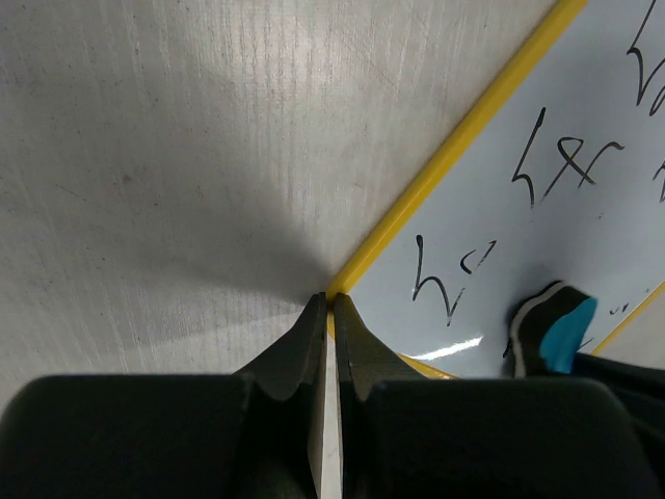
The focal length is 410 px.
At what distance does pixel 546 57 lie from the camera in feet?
0.425

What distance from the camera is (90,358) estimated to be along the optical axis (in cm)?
12.8

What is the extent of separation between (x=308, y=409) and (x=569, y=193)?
0.156 meters

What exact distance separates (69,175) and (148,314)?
0.048m

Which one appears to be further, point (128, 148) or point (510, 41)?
point (510, 41)

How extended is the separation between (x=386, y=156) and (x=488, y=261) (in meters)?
0.076

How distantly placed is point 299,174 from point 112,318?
72 millimetres

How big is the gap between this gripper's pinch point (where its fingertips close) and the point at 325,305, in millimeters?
15

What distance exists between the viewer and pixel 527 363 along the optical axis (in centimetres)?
20.1

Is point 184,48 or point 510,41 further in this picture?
point 510,41

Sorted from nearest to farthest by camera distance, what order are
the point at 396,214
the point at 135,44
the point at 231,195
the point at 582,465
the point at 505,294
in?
the point at 582,465
the point at 135,44
the point at 231,195
the point at 396,214
the point at 505,294

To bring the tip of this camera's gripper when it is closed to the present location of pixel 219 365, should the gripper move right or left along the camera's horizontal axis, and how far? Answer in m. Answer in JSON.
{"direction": "left", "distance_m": 0.041}

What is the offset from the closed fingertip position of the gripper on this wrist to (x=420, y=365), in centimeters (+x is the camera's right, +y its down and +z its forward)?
(4.2, 3.5, 4.4)

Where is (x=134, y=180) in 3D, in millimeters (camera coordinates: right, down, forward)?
(-52, -20, 105)

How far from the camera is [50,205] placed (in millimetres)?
101

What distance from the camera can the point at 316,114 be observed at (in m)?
0.113

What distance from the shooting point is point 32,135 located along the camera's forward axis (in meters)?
0.092

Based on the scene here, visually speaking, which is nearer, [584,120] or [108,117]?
[108,117]

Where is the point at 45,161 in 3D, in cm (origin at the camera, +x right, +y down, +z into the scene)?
(-6.9, -2.2, 9.5)

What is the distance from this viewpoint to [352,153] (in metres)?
0.123

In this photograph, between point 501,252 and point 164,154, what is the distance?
13.7cm

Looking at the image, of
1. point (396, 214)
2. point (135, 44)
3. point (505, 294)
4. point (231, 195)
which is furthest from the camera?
point (505, 294)

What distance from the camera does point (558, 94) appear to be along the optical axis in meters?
0.140

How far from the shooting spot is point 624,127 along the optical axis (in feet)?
0.531

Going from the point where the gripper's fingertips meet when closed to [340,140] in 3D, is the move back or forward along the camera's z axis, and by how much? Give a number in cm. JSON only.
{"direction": "back", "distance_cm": 3.0}

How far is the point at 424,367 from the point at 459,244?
6.8cm

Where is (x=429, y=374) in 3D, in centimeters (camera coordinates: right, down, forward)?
(4.7, 5.8, 20.1)
